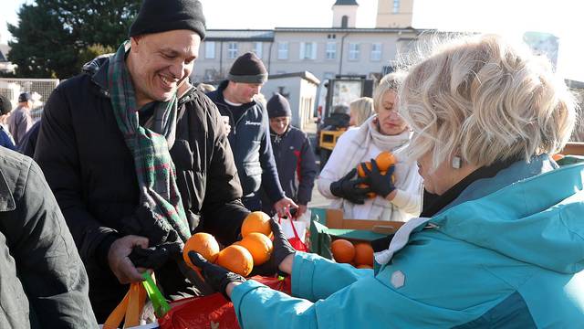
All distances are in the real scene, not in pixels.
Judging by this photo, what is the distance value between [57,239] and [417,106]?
3.33ft

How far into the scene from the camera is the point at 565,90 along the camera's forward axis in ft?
3.86

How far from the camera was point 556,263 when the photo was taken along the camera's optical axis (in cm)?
94

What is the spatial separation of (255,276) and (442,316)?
854 mm

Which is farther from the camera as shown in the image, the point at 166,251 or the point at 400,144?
the point at 400,144

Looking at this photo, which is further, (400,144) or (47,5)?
(47,5)

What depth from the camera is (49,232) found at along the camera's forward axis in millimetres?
1067

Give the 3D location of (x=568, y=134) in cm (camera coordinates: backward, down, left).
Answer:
(-120, -8, -76)

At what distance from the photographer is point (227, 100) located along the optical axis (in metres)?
3.70

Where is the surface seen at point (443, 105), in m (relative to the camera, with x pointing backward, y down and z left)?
(-1.18, -0.16, -0.41)

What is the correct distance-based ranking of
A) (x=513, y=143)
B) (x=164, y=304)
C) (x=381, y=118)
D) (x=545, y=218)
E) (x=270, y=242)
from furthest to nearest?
(x=381, y=118) > (x=270, y=242) > (x=164, y=304) > (x=513, y=143) > (x=545, y=218)

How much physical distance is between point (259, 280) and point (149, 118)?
0.83m

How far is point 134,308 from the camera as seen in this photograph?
58.8 inches

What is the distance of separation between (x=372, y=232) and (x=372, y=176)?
1.37 ft

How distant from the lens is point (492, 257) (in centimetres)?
96

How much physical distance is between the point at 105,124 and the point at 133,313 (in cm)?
73

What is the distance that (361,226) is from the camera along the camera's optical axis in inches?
104

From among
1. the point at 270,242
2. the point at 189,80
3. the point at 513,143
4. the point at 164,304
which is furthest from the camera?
the point at 189,80

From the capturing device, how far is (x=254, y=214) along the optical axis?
6.23ft

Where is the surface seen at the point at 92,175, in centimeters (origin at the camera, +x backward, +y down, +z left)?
(-171, 4, 79)

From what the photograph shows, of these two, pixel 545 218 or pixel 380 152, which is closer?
pixel 545 218

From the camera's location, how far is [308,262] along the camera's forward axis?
5.16 ft

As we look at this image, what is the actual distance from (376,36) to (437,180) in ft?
138
